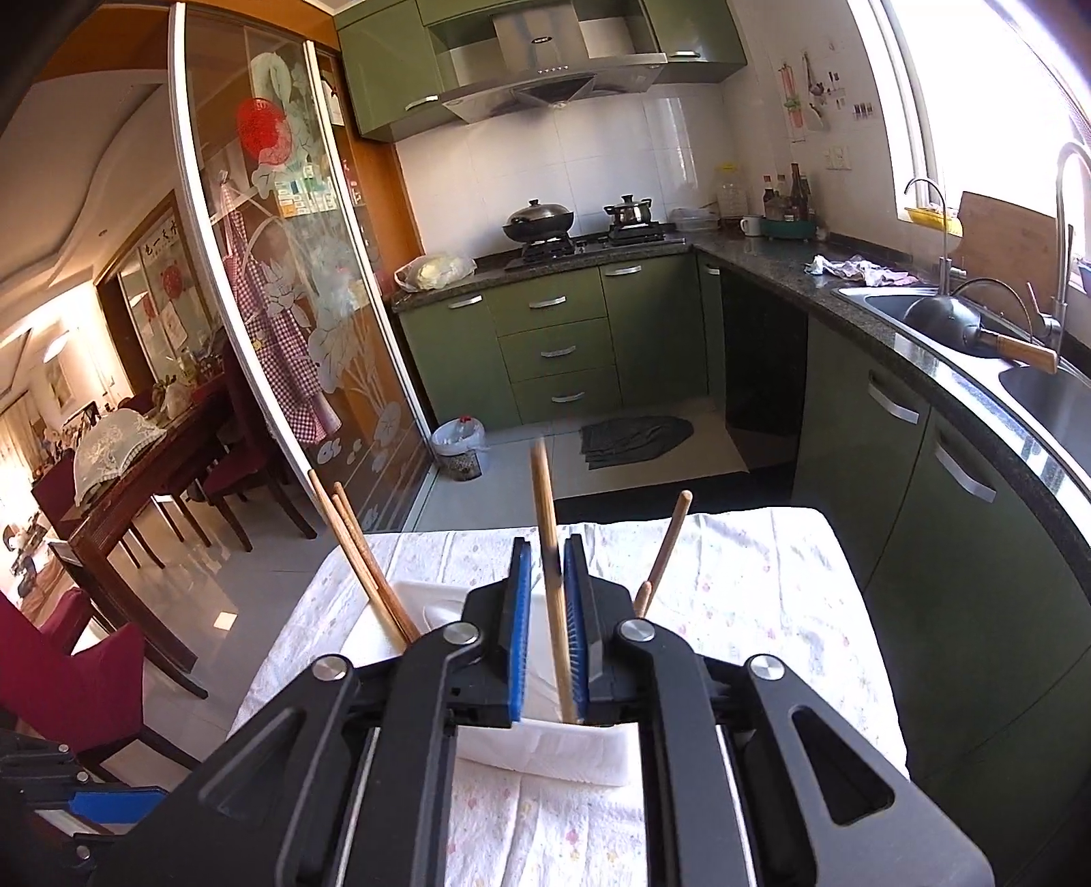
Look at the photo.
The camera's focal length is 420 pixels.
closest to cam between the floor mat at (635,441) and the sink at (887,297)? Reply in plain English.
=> The sink is closer to the camera.
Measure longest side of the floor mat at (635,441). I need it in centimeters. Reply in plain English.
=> Approximately 51 centimeters.
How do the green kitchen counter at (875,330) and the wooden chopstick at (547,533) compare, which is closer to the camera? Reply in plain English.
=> the wooden chopstick
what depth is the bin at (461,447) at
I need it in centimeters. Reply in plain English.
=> About 178 centimeters.
